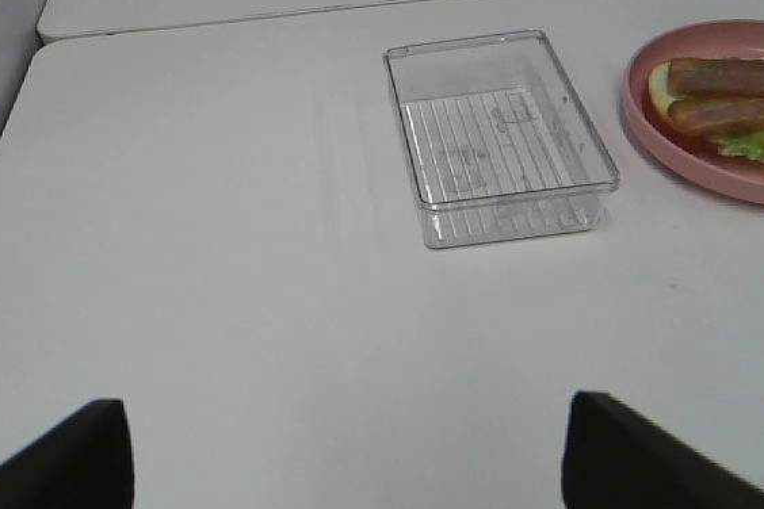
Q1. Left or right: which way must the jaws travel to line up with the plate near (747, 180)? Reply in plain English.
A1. Compared with the jaws, the plate near (747, 180) is off to the right.

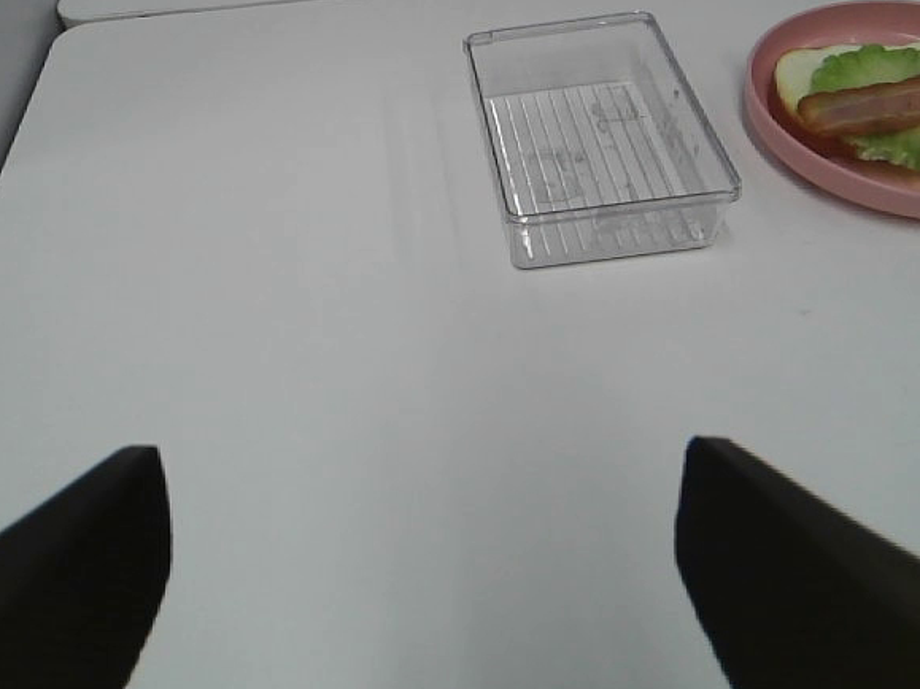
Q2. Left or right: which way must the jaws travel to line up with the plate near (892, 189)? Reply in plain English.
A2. Compared with the jaws, the plate near (892, 189) is off to the right.

